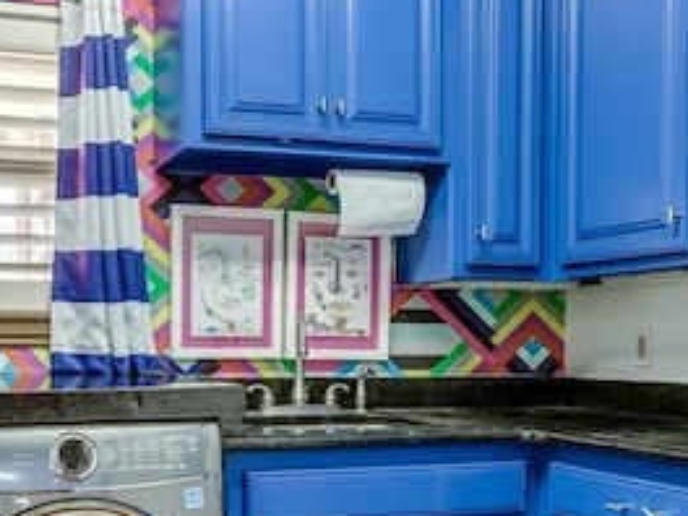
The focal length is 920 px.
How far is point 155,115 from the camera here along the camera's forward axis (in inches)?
104

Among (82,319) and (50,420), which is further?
(82,319)

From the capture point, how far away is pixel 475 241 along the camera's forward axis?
2.73 m

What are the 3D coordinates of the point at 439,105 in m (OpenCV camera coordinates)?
(0.24, -0.42, 2.70)

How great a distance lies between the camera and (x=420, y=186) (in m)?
2.74

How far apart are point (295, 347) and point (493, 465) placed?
738 mm

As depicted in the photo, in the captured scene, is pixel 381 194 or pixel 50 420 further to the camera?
pixel 381 194

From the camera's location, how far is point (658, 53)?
253 centimetres

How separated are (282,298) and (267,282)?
0.07 m

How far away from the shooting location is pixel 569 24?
282 cm

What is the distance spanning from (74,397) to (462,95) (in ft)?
4.94

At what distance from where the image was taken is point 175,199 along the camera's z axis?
8.75 feet

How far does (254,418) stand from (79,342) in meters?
0.52

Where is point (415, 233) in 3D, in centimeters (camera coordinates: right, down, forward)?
(20, -7, 284)

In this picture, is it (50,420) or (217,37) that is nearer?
(50,420)

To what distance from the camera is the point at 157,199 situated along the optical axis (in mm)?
2646

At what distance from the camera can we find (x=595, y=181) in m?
2.70

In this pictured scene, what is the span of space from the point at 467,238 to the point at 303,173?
1.65 ft

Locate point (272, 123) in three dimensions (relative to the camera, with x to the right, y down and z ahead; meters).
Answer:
(-0.20, -0.35, 2.47)

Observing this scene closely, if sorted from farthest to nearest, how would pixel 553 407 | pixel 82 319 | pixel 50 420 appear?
pixel 553 407, pixel 82 319, pixel 50 420

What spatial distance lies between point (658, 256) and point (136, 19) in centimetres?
155

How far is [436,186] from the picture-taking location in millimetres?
2787

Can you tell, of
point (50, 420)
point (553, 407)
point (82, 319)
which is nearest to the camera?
point (50, 420)
